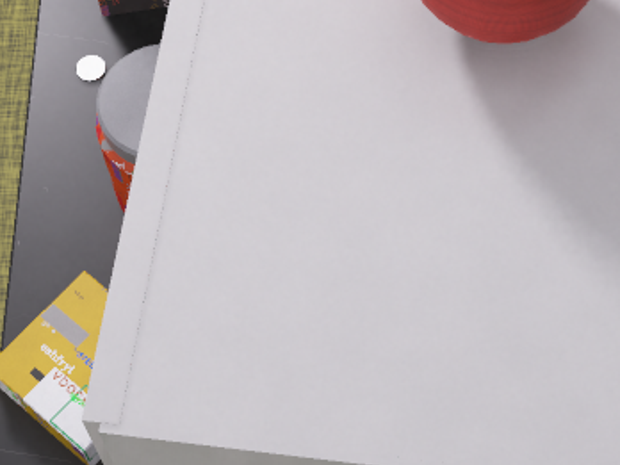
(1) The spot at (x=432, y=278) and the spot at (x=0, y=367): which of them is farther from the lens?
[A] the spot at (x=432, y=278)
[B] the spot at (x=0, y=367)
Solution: B
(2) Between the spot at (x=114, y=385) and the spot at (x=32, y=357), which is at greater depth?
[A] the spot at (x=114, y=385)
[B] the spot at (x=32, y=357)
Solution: B
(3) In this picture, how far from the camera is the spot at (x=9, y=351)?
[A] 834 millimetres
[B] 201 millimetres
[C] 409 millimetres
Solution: A
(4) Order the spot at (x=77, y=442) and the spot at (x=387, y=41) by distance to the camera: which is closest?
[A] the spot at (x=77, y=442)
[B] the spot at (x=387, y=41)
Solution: B
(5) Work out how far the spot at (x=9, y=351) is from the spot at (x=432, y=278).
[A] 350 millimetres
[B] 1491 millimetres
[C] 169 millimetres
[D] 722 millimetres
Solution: A
